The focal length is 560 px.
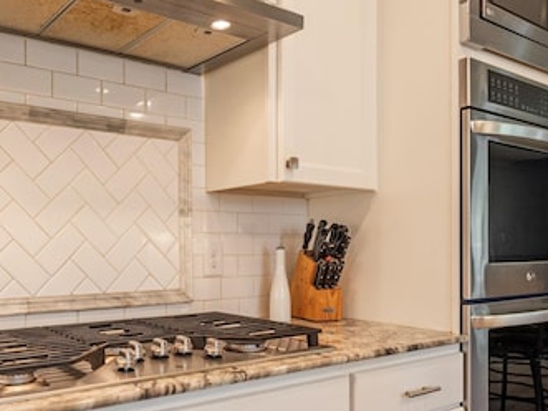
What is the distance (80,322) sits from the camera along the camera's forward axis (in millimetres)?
1656

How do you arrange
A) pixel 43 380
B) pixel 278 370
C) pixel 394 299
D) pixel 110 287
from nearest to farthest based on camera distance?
pixel 43 380 < pixel 278 370 < pixel 110 287 < pixel 394 299

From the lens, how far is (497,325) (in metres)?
1.90

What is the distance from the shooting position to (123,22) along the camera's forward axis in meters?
1.55

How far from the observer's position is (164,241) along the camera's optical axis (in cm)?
190

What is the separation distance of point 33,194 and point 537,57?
5.89 ft

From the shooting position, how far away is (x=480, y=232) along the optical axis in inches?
75.0

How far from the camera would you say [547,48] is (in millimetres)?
2262

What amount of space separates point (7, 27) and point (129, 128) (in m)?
0.48

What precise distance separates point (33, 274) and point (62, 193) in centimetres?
26

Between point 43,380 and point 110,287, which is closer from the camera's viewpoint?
point 43,380

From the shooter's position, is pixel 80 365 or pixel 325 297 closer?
pixel 80 365

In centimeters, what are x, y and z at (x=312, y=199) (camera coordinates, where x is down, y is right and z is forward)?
(-2, 14, 235)

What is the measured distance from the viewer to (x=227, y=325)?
5.51ft

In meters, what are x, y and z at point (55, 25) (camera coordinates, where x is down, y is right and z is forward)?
(-0.51, -0.62, 1.54)

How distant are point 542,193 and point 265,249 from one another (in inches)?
39.7

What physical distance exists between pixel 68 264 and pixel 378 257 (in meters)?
1.09

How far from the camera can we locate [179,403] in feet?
3.63

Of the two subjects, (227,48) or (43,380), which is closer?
(43,380)

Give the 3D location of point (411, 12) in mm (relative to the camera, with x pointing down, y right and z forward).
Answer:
(-645, 446, 2068)

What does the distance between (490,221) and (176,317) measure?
1070mm

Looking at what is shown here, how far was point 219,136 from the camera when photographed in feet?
6.53

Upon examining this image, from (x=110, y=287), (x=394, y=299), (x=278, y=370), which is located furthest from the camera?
(x=394, y=299)
